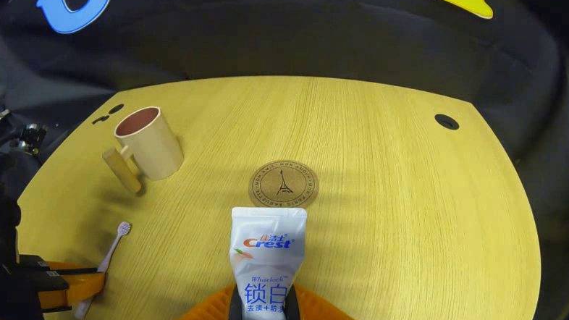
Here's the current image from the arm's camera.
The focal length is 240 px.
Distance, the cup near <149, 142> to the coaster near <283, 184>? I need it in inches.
7.8 in.
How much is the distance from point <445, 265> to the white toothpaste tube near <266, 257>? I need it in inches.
9.1 in.
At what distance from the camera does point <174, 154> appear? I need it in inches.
13.1 in.
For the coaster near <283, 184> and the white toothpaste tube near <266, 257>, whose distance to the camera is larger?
The coaster.
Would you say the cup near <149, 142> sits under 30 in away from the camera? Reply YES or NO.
YES.
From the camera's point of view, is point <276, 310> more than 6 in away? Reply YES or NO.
NO.
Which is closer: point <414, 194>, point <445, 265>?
Point <445, 265>.
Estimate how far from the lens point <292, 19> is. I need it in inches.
15.9 in.
